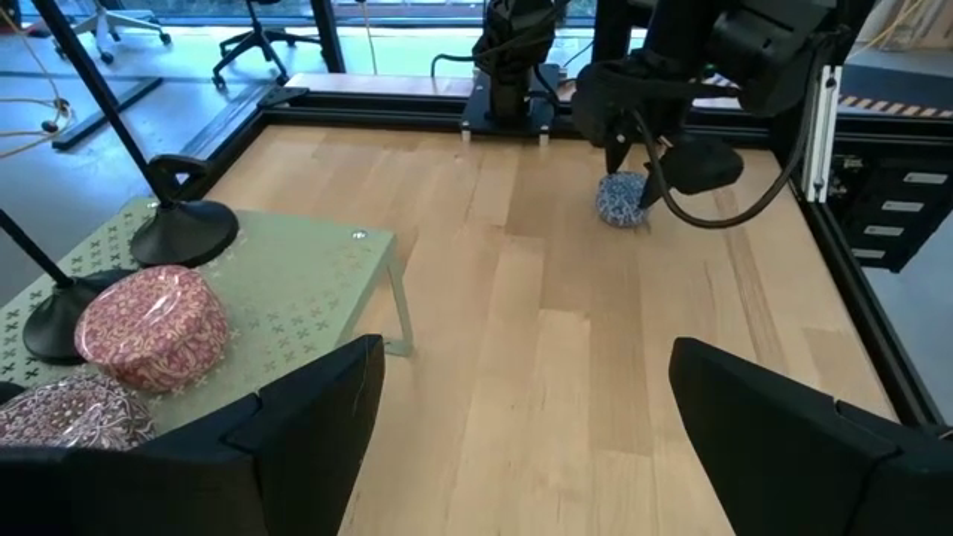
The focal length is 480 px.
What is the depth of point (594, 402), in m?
0.391
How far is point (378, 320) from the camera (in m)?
0.458
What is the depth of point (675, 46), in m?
0.389
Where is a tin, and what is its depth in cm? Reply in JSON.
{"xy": [621, 198], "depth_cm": 52.1}
